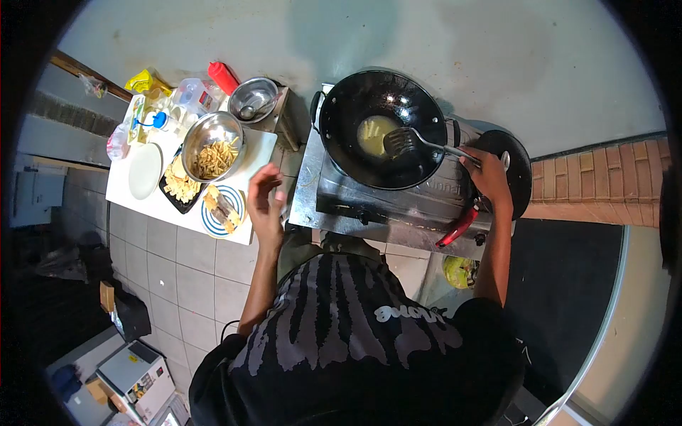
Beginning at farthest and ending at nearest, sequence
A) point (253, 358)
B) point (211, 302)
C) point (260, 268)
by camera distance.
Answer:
1. point (211, 302)
2. point (260, 268)
3. point (253, 358)

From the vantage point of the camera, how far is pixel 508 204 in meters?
0.33

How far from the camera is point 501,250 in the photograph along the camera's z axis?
33.8 cm

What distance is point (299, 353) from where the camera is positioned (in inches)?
8.01

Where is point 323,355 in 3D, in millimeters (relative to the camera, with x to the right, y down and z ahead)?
(-23, 148, 203)

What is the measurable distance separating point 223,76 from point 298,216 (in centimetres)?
57.4

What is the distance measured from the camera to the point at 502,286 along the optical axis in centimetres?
34.0

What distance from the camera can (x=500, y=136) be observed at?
554 millimetres

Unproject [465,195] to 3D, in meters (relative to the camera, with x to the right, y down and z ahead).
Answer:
(0.368, -0.074, 0.588)

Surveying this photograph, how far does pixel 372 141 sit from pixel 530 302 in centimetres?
146.7

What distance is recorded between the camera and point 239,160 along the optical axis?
54.3 centimetres

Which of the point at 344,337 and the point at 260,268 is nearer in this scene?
the point at 344,337

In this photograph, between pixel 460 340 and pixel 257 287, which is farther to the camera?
pixel 257 287

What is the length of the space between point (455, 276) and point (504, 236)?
3.434 ft

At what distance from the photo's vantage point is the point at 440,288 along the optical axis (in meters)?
1.42

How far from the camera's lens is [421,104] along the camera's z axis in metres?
0.50

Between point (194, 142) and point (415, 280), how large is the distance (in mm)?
1548

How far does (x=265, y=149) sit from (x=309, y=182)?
0.18 m

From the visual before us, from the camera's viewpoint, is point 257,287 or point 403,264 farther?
point 403,264

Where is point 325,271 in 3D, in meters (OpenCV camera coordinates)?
(-0.035, 0.097, 0.397)

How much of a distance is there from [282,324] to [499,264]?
1.285 ft

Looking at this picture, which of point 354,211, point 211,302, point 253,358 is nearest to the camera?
point 253,358

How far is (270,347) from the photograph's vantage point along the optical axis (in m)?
0.21
